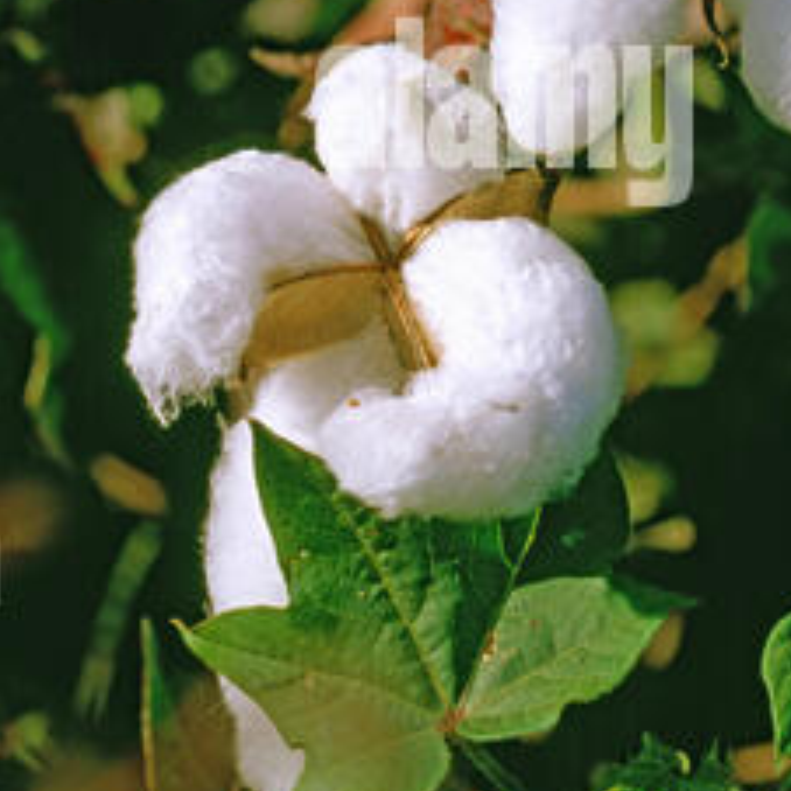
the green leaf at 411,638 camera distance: 37 cm
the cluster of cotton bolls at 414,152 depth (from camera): 37 cm
